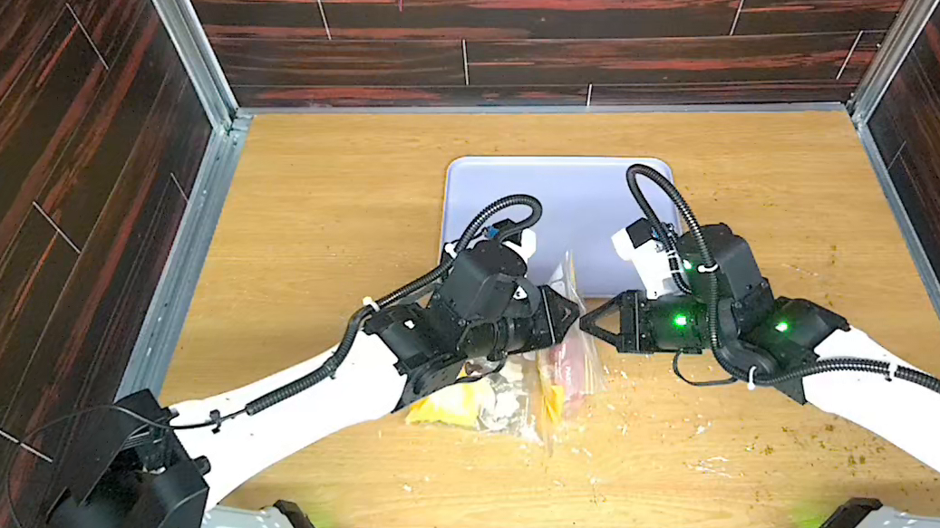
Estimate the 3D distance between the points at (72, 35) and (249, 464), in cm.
64.8
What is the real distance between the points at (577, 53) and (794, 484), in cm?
72.3
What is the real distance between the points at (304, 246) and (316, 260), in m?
0.032
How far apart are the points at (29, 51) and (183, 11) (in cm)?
31.7
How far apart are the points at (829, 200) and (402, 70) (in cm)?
76.0
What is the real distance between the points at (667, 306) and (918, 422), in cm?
25.4
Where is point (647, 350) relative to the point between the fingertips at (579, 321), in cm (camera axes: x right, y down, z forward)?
6.0, 0.8, -10.0
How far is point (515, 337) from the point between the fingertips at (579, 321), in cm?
12.7
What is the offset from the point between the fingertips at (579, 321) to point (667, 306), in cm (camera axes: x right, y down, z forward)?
8.3, -3.7, -9.2
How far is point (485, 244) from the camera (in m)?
0.643
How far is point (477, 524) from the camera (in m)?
0.796
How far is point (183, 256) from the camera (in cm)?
107.7
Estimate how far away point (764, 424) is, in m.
0.866
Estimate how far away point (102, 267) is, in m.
0.907
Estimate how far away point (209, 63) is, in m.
1.151
